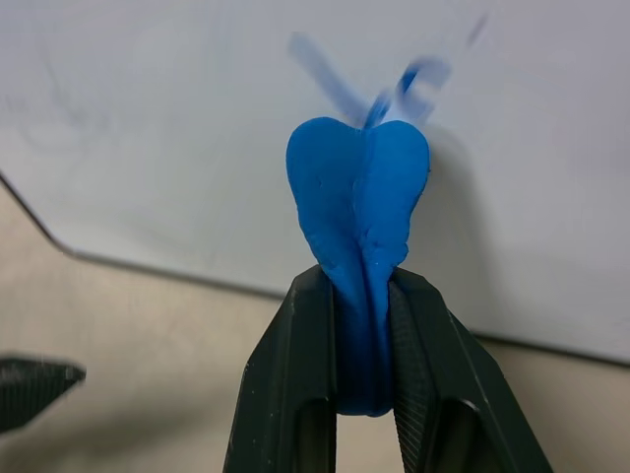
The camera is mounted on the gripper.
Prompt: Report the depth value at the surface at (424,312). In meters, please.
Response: 0.075 meters from the camera.

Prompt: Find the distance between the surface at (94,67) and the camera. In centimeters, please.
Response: Roughly 11.2 centimeters.

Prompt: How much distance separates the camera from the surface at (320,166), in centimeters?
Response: I'd estimate 9.2 centimeters.

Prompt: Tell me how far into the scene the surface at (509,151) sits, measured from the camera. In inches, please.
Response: Approximately 3.9 inches.

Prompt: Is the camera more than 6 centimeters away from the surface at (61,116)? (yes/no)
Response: yes

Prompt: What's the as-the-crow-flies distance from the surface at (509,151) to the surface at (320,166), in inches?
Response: About 1.9 inches apart.

